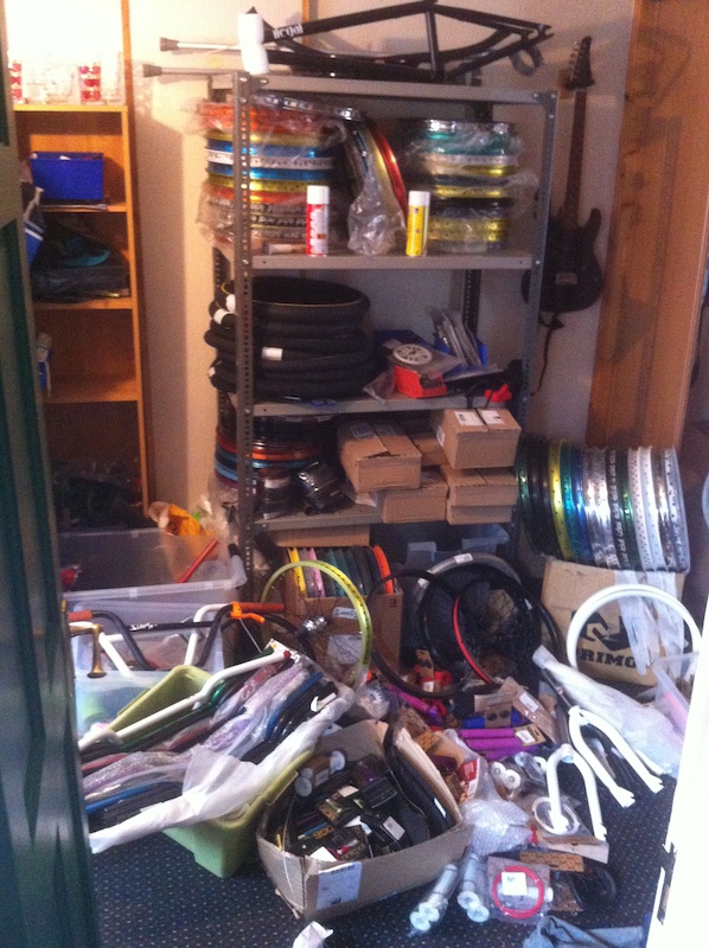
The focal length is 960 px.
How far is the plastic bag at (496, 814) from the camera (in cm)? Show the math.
Edge pixels: (480, 758), (504, 853)
True span ≈ 25.0 cm
Span in pixels = √((504 − 480)² + (853 − 758)²) = 98 px
Distance from the camera = focal length × true span / span in pixels = 960 × 25.0 / 98 = 244.9 cm
